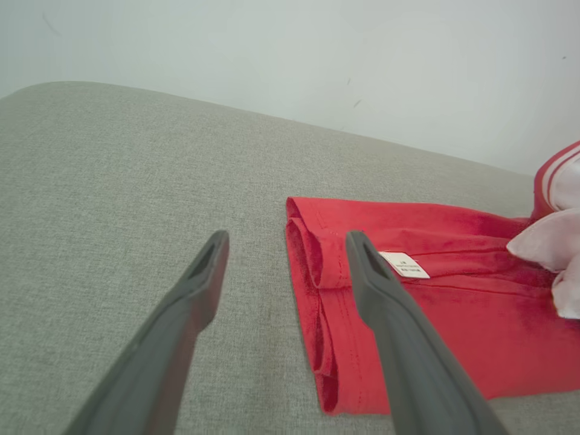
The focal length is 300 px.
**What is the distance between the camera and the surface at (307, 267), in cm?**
19.7cm.

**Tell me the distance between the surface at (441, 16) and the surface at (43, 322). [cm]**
66.8cm.

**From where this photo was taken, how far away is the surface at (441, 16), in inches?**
19.7in.

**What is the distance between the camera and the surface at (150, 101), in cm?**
35.4cm.

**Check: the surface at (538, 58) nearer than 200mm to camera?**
No.

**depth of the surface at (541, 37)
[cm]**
53.4cm.

